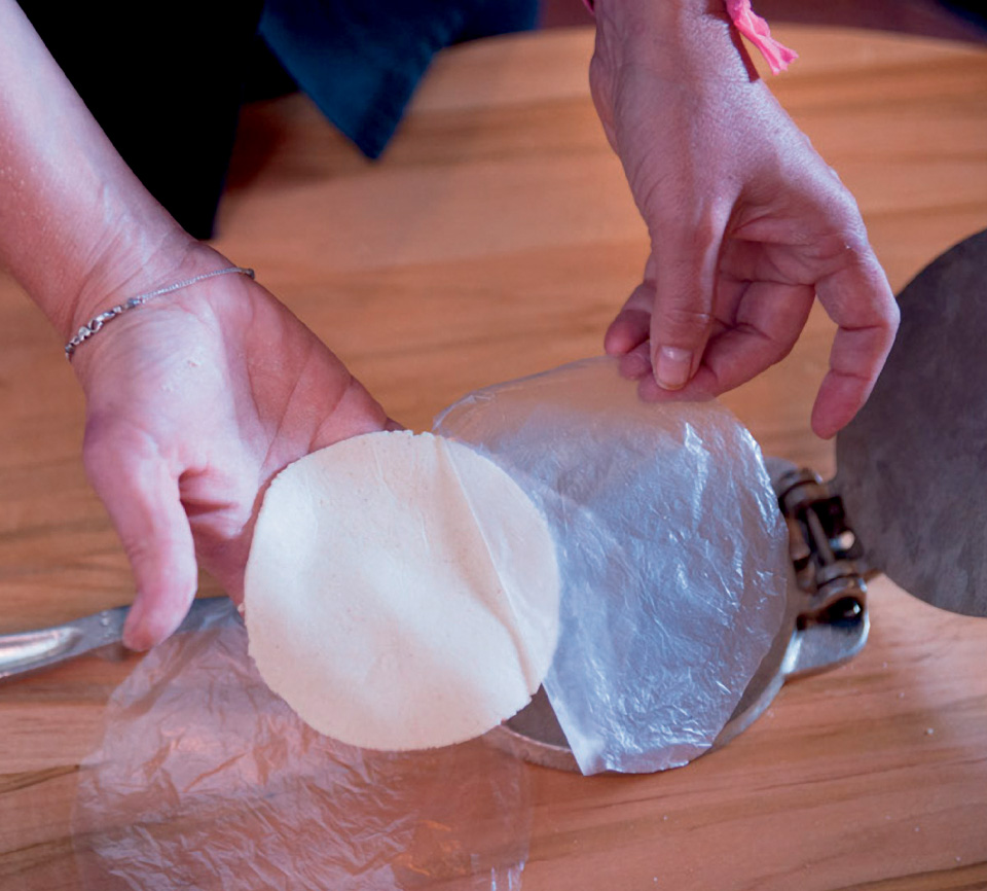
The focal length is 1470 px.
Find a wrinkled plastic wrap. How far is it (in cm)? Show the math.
Position in the image: (641, 557)
Edges: (582, 362), (702, 751)
Span in the image = sqrt((702 - 582)**2 + (751 - 362)**2) = 407 px
Physical span ~ 15.1 cm
Distance = focal length * physical span / span in the image = 1470 * 15.1 / 407 = 54.5 cm
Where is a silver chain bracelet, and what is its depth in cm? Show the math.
Position in the image: (141, 301)
Edges: (65, 345), (242, 266)
Span in the image = sqrt((242 - 65)**2 + (345 - 266)**2) = 194 px
Physical span ~ 6.9 cm
Distance = focal length * physical span / span in the image = 1470 * 6.9 / 194 = 52.3 cm
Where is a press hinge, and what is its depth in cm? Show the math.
Position in the image: (823, 548)
Edges: (798, 470), (843, 620)
Span in the image = sqrt((843 - 798)**2 + (620 - 470)**2) = 157 px
Physical span ~ 5.8 cm
Distance = focal length * physical span / span in the image = 1470 * 5.8 / 157 = 54.3 cm
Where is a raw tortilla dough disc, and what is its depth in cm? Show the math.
Position in the image: (401, 593)
Edges: (284, 472), (515, 710)
Span in the image = sqrt((515 - 284)**2 + (710 - 472)**2) = 332 px
Physical span ~ 11.9 cm
Distance = focal length * physical span / span in the image = 1470 * 11.9 / 332 = 52.7 cm
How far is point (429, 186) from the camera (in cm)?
65.0
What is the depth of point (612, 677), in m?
0.527
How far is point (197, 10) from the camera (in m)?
0.619
